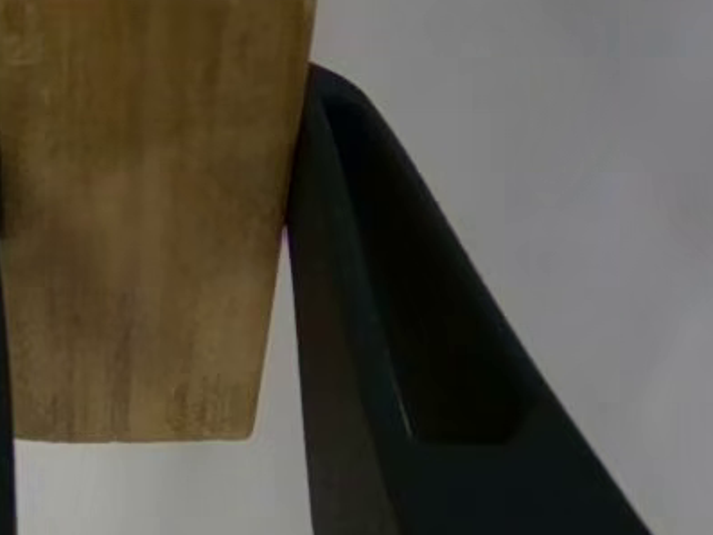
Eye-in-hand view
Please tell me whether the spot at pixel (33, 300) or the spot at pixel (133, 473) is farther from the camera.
the spot at pixel (133, 473)
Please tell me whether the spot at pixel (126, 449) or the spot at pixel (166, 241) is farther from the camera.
the spot at pixel (126, 449)
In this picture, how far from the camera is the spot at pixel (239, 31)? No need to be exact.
0.10 m
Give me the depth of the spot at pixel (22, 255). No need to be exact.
0.11 m
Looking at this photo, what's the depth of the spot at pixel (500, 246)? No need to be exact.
0.26 m
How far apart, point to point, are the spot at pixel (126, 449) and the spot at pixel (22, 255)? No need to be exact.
0.19 m
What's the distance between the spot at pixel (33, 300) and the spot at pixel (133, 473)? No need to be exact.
0.19 m
